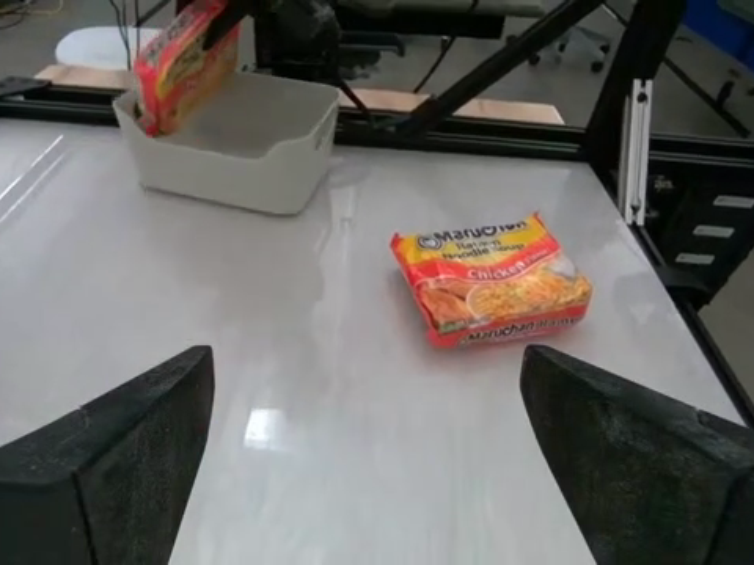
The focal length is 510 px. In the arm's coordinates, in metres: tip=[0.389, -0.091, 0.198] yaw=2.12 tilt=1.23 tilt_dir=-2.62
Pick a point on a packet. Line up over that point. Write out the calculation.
Packet: at (501, 291)
Spot straight below the gripper: below the image
Offset right in the image ≈ 0.129 m
Offset up in the image ≈ 0.214 m
Image right, in the arm's axes = (cos(yaw), sin(yaw)) = (cos(2.12), sin(2.12)) = (-0.522, 0.853)
Image up, in the arm's axes = (-sin(yaw), cos(yaw)) = (-0.853, -0.522)
Move = offset right × image right + offset up × image up = 0.129 × (-0.522, 0.853) + 0.214 × (-0.853, -0.522) = (-0.250, -0.002) m
Goal = tip + move = (0.389, -0.091) + (-0.250, -0.002) = (0.139, -0.093) m
Distance to move = √((-0.250)² + (-0.002)²) = 0.250 m
Lined up before the move (within 0.02 m)? 0.250 ≥ 0.02, so no
